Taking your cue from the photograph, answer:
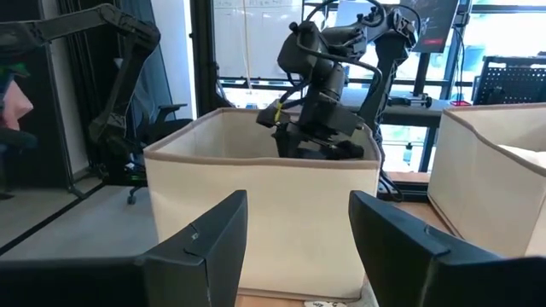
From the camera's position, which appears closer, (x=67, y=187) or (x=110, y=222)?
(x=110, y=222)

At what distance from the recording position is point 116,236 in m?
2.099

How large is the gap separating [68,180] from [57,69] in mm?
1110

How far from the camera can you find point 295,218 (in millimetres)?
341

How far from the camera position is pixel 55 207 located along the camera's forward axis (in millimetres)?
2489

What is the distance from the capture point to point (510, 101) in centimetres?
220.8

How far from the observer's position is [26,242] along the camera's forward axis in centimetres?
201.1

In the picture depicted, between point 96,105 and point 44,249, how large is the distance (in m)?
1.604

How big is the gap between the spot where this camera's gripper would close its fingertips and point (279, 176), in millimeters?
213

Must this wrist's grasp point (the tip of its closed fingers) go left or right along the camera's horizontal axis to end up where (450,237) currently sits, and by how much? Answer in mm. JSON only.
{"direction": "right", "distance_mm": 33}

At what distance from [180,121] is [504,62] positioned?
2.618 m

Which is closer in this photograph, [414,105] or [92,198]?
[414,105]

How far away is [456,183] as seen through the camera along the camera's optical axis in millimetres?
536

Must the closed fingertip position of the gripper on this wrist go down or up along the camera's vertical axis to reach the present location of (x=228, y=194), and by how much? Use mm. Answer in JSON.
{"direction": "down", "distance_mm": 29}

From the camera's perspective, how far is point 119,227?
7.279ft

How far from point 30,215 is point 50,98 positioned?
42.32 inches

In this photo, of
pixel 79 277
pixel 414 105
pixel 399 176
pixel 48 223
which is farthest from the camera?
pixel 48 223

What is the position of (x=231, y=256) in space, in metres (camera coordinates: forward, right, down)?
(0.079, -0.013, 0.029)

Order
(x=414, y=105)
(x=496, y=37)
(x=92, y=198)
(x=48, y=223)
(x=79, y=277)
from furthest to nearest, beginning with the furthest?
(x=496, y=37) > (x=92, y=198) > (x=48, y=223) > (x=414, y=105) > (x=79, y=277)

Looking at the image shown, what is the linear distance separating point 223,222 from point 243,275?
347mm

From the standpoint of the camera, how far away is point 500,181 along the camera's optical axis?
41.1cm

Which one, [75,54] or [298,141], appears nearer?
[298,141]

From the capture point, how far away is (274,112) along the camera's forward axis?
1.317 ft

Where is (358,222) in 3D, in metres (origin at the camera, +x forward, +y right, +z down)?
(0.096, 0.028, 0.023)

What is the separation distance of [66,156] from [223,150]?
117.86 inches

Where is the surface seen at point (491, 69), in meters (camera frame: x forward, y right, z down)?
(2.155, 1.679, -0.671)

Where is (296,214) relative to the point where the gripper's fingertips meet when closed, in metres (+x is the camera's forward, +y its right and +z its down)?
(0.230, 0.012, 0.054)
